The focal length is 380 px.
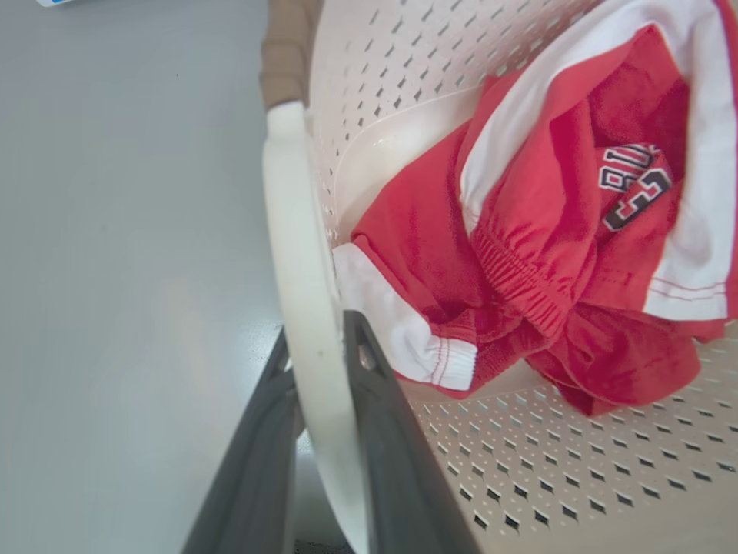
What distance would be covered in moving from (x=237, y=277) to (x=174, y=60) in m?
0.12

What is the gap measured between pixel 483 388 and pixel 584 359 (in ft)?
0.18

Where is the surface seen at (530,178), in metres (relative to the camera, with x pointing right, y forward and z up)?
(0.065, 0.157, 0.040)

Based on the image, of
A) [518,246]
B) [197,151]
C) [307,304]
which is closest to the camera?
[307,304]

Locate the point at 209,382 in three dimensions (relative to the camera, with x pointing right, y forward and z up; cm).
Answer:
(-9.8, 22.3, -6.5)

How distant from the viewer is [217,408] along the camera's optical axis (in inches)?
8.92

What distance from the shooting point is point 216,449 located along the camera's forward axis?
0.756ft

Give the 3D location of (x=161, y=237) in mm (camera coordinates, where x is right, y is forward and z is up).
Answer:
(-120, 205, 23)

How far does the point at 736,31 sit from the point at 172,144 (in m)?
0.27

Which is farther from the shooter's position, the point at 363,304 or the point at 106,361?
the point at 106,361

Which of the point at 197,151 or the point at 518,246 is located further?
the point at 197,151

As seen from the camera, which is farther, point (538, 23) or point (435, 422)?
point (435, 422)

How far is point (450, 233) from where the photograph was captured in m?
0.20

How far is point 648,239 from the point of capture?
180 mm

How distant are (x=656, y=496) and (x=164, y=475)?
0.26 metres

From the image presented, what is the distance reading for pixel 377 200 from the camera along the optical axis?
0.662 feet

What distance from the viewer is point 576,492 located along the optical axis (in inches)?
6.70

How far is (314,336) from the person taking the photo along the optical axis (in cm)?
7.0

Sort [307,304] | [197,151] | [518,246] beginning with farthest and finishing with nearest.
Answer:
[197,151], [518,246], [307,304]

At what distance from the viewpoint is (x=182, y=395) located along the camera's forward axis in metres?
0.22

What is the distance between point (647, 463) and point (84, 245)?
0.31 m

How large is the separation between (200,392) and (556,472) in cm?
19.4

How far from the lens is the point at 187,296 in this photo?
21.3 cm
